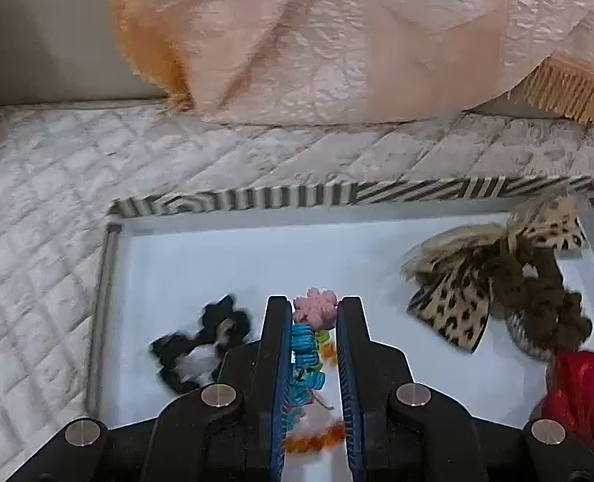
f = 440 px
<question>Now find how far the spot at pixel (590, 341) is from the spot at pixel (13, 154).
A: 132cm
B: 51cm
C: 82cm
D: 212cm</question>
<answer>B</answer>
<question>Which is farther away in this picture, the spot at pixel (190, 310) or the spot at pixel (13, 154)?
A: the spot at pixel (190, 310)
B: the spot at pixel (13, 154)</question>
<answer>B</answer>
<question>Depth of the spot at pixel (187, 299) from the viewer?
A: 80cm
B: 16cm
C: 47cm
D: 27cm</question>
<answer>D</answer>
